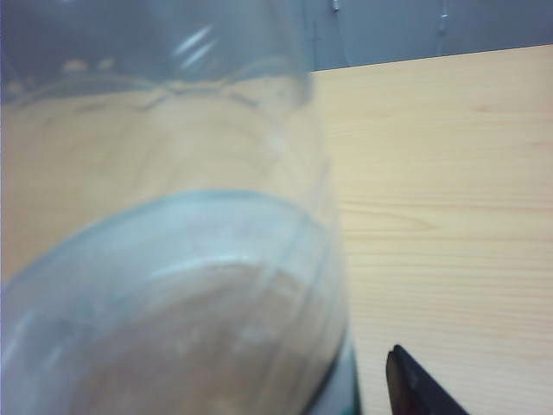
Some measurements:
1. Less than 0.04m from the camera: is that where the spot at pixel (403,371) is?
no
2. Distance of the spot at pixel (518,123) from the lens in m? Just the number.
0.345
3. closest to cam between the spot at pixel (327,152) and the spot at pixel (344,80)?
spot at pixel (327,152)
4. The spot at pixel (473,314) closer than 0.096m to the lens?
no
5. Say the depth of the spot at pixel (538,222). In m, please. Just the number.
0.242
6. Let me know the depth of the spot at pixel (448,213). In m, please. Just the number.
0.265
